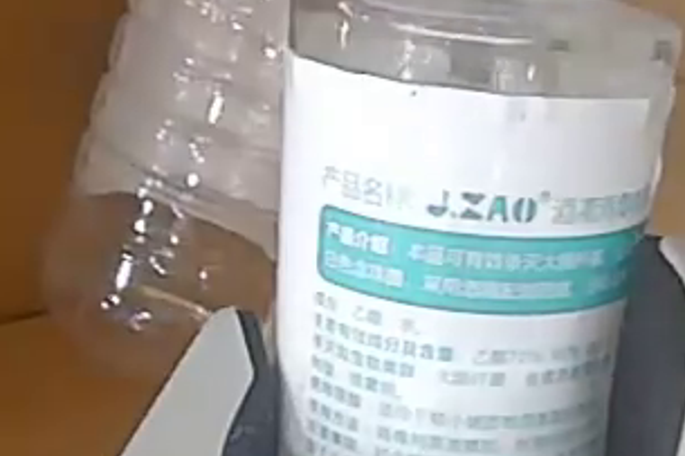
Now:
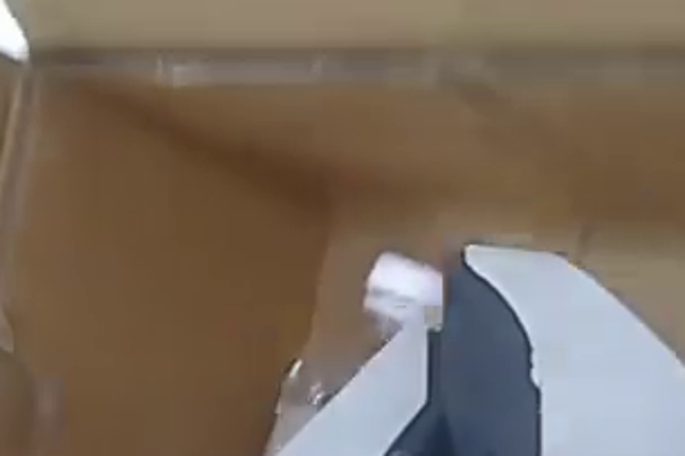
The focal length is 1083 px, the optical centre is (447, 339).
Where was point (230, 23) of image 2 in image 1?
out of view
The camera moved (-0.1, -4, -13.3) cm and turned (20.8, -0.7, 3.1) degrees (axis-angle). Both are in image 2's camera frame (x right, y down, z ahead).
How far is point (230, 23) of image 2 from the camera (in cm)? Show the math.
In image 1: out of view, so can't triangulate
Depth ~ 27.7 cm
